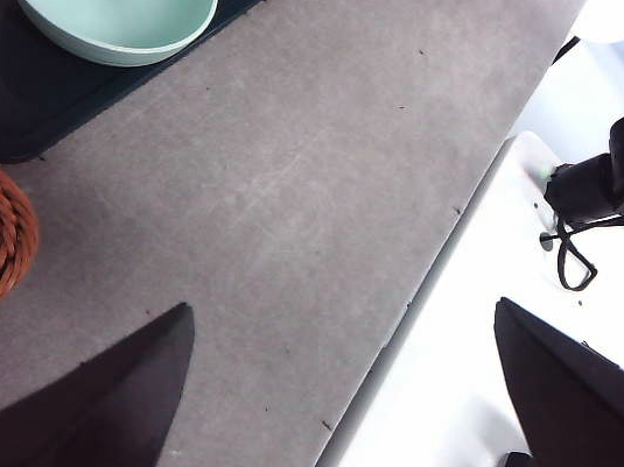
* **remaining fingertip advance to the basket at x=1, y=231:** 117 millimeters
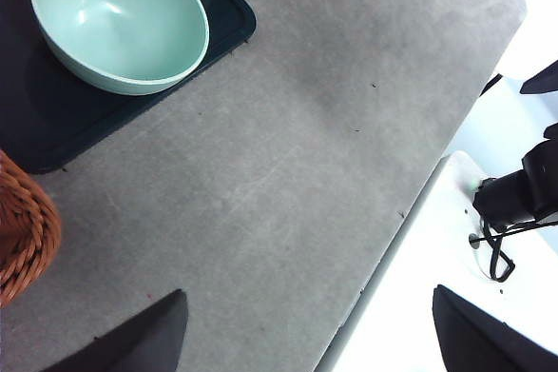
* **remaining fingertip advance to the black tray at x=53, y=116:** 213 millimeters
